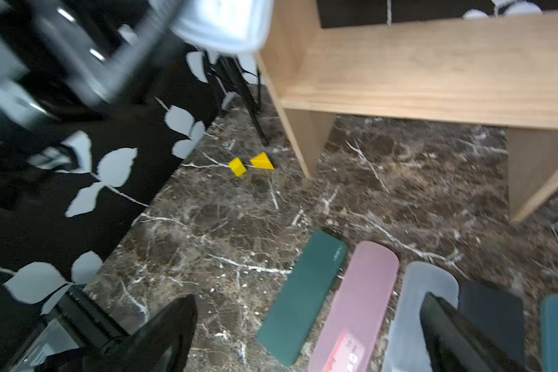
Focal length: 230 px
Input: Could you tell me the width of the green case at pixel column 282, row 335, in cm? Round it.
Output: ~7 centimetres
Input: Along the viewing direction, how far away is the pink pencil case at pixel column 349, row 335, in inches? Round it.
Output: ~14 inches
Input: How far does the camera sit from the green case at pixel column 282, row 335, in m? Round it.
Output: ~0.37 metres
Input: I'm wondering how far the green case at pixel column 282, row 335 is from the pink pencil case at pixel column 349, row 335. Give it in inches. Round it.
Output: ~4 inches
